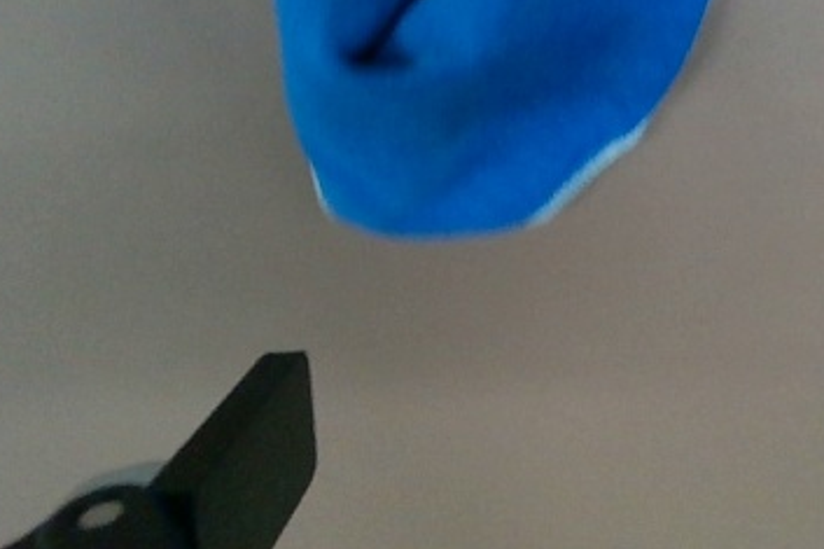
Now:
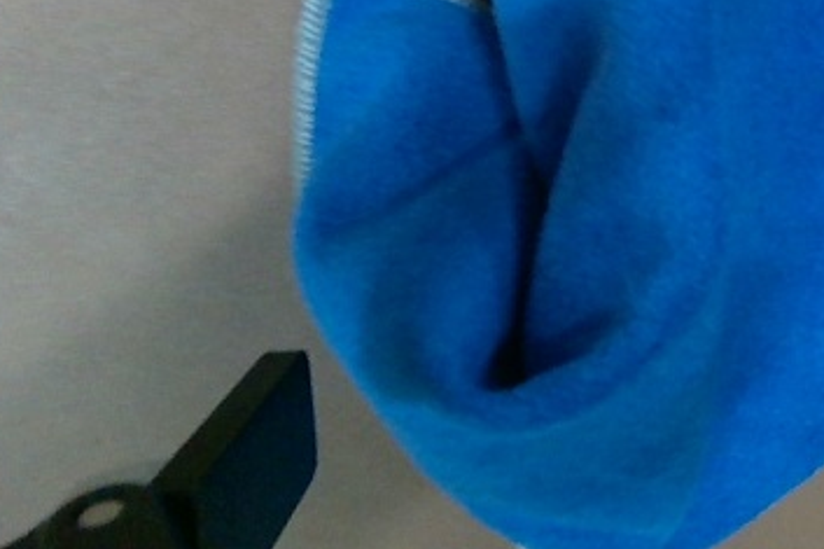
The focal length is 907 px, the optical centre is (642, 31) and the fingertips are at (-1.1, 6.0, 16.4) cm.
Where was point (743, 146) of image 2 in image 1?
[534, 27]
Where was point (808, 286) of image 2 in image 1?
[549, 126]
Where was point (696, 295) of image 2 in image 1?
[456, 76]
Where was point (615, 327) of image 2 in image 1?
[411, 68]
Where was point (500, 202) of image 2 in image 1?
out of view
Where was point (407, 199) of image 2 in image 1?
out of view
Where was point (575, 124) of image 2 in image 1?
out of view
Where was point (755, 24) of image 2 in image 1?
out of view
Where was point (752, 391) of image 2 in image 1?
[484, 156]
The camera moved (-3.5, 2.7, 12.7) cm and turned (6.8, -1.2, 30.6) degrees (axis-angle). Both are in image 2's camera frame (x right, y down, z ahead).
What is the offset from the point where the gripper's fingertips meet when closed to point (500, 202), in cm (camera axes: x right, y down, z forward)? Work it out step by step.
In image 1: out of view, so can't triangulate
Depth ≈ 18.6 cm
Right of the camera = (x - centre x) * depth / focal length = (500 - 642) * 18.6 / 907 = -2.9 cm
Down from the camera = (y - centre y) * depth / focal length = (202 - 31) * 18.6 / 907 = 3.5 cm
From the fingertips = (right, down, depth) - fingertips = (-2.9, 3.5, 18.6) - (-1.1, 6.0, 16.4) = (-1.8, -2.5, 2.2) cm
Between the fingers? no
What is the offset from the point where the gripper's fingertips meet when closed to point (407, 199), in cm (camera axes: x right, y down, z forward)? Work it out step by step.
In image 1: out of view, so can't triangulate
Depth ≈ 18.5 cm
Right of the camera = (x - centre x) * depth / focal length = (407 - 642) * 18.5 / 907 = -4.8 cm
Down from the camera = (y - centre y) * depth / focal length = (199 - 31) * 18.5 / 907 = 3.4 cm
From the fingertips = (right, down, depth) - fingertips = (-4.8, 3.4, 18.5) - (-1.1, 6.0, 16.4) = (-3.7, -2.6, 2.1) cm
Between the fingers? no
